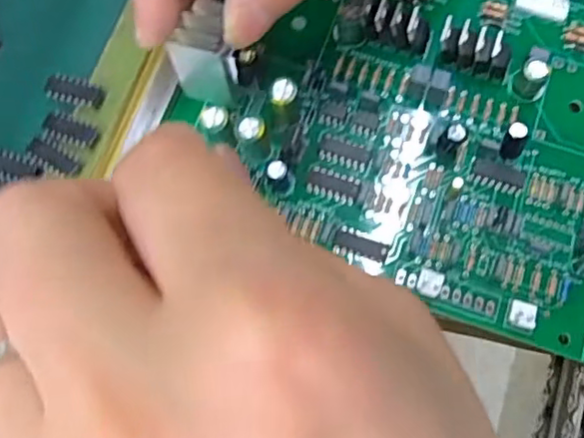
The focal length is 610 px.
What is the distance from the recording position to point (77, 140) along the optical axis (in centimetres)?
20.3

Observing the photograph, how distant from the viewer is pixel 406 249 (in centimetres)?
20.6

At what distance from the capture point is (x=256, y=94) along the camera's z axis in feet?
0.734

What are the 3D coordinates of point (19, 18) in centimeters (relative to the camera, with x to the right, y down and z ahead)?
(-10.1, -7.5, 23.0)

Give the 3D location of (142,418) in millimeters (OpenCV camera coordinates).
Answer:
(-18, 24, 76)

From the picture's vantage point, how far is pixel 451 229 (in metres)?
0.207

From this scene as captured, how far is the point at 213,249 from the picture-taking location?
3.39 inches

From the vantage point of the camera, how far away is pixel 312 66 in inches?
8.91

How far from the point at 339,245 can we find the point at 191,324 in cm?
13.1

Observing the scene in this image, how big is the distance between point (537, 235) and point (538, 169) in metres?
0.025

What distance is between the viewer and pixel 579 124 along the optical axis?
21.4 cm

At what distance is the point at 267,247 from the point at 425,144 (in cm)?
14.3

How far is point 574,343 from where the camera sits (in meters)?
0.195

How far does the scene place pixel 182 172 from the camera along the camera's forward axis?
0.330 ft

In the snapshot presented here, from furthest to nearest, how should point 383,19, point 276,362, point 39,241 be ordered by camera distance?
point 383,19 > point 39,241 > point 276,362

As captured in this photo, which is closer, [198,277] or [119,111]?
[198,277]

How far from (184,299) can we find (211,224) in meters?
0.013

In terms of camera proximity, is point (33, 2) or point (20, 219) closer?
point (20, 219)

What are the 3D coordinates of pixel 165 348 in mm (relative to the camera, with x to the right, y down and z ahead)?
(-16, 16, 79)

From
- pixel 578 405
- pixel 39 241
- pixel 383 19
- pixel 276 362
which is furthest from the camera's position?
pixel 383 19

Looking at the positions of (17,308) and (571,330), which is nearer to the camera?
(17,308)

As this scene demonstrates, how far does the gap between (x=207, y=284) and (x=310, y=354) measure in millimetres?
17
